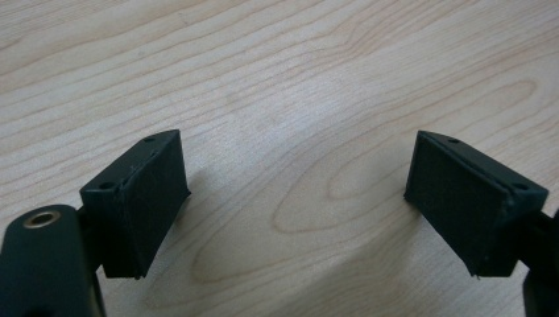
For this image, determine the depth of the spot at pixel x=232, y=241. Answer in a sentence.
Answer: In camera coordinates, the spot at pixel x=232, y=241 has a depth of 3.7in.
From this vantage point, how far off is the spot at pixel x=340, y=53? Answer in a sentence.
Answer: From where the picture was taken, the spot at pixel x=340, y=53 is about 5.0in away.
How far is the spot at pixel x=364, y=266 from where the picture was taken? Answer in a sentence.
Answer: From the viewpoint of this photo, the spot at pixel x=364, y=266 is 3.6in away.
In terms of depth, which comes first from the camera: the spot at pixel x=484, y=299 or the spot at pixel x=506, y=105? Answer in a sentence.
Answer: When the spot at pixel x=484, y=299 and the spot at pixel x=506, y=105 are compared by distance to the camera, the closer is the spot at pixel x=484, y=299.
